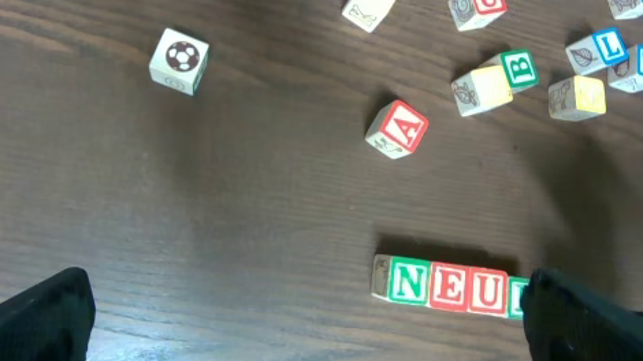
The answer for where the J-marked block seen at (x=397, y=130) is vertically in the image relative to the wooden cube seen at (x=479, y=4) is down.
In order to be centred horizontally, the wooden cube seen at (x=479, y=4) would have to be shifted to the left.
